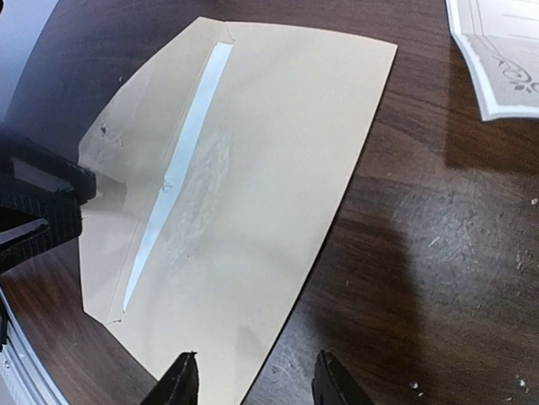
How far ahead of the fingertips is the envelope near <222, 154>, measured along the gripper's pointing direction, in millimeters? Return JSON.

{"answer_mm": 96}

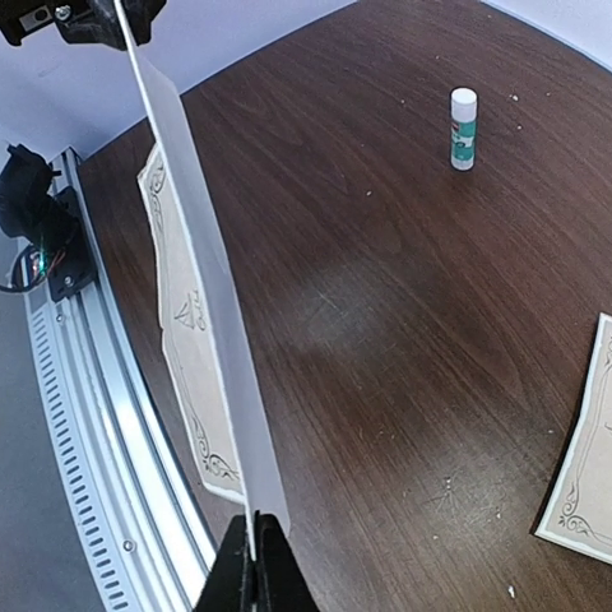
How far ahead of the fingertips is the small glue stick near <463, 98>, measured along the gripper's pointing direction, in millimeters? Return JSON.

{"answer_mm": 304}

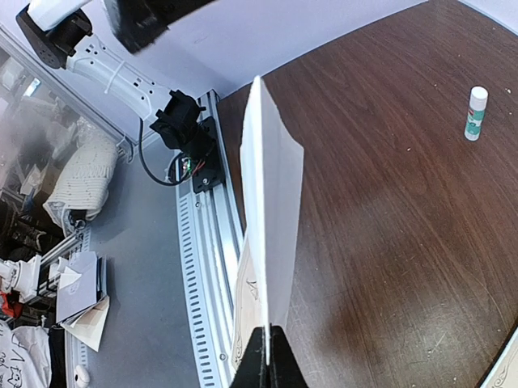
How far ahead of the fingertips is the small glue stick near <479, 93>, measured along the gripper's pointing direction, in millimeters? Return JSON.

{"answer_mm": 225}

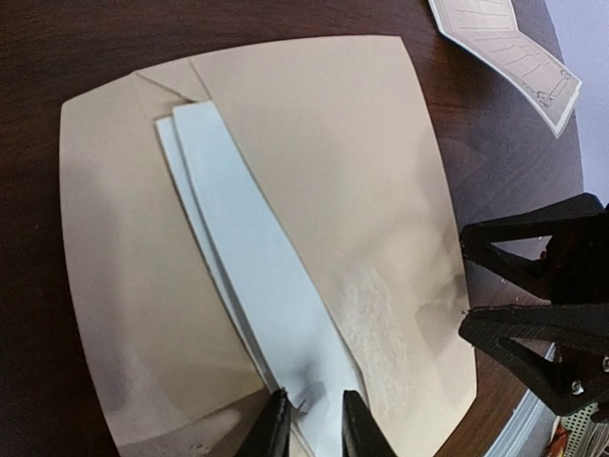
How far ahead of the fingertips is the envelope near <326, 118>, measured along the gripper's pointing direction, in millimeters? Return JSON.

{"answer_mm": 42}

